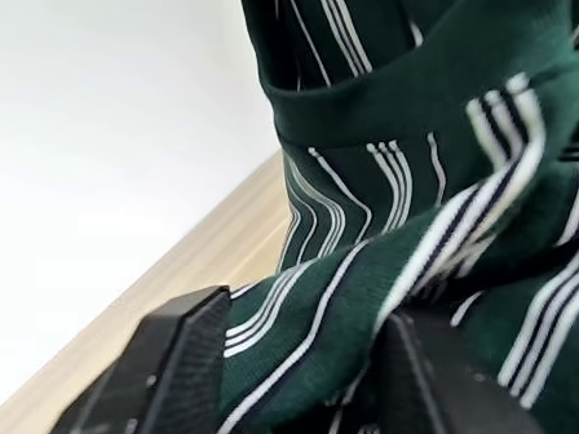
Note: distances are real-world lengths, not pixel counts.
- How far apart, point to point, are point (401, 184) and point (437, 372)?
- 7.1 centimetres
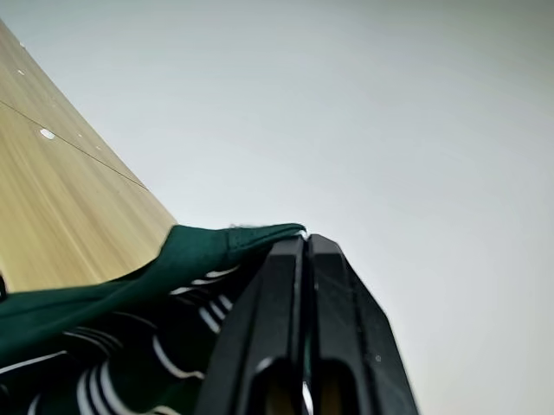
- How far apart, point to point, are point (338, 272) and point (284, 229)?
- 2.4 centimetres
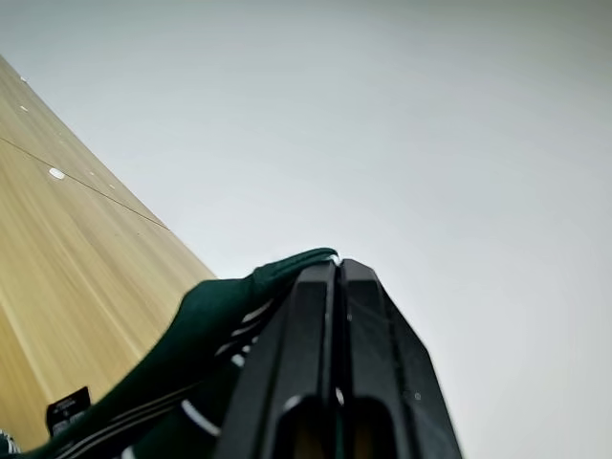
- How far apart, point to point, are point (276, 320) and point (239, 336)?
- 3.8 centimetres
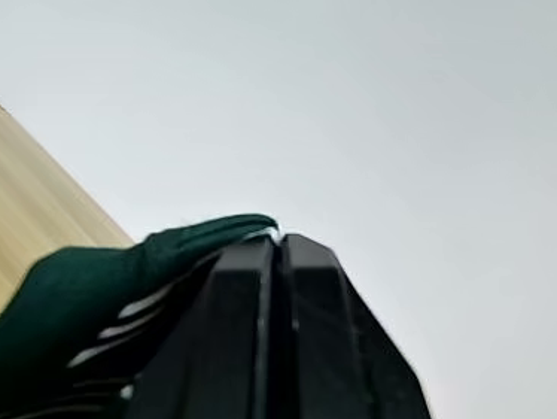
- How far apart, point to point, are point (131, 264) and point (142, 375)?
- 3.4 centimetres
